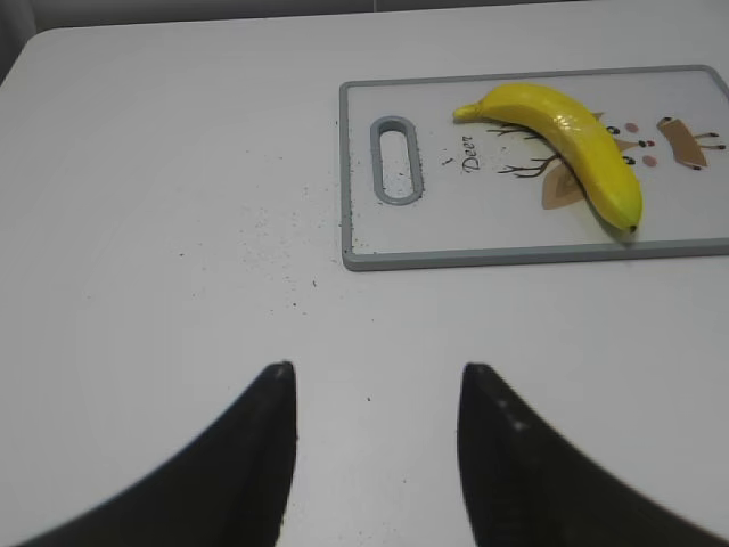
deeper object, point <284, 506> vs point <583, 364> - point <583, 364>
the board located at <514, 234> vs point <193, 23> farther - point <193, 23>
camera proximity point <566, 160> vs point <231, 352> - point <231, 352>
spatial distance point <583, 364> to point <120, 48> - 57 cm
extra depth of point <120, 48> over point <182, 311> - 23 cm
